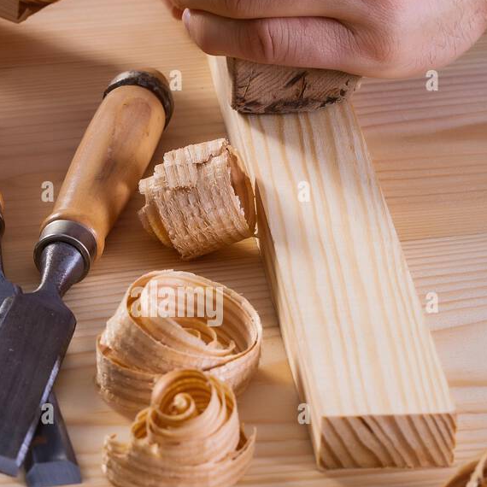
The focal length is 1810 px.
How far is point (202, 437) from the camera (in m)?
0.69
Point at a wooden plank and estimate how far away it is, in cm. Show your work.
Location: (342, 290)
Edge pixels: (220, 59), (402, 465)
Size in the image = sqrt((402 - 220)^2 + (465 - 59)^2) = 445 px
Actual size ≈ 18.2 cm
Depth = focal length * actual size / size in the image = 1810 * 18.2 / 445 = 74.0 cm
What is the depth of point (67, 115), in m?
0.86
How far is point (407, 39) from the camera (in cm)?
81.8
